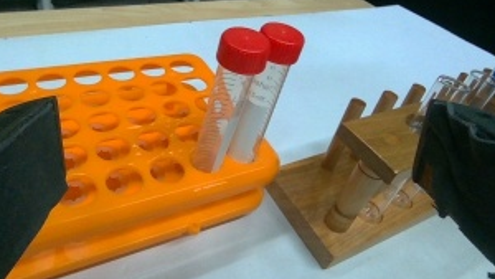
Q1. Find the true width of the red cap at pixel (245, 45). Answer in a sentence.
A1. It's about 2.0cm across.

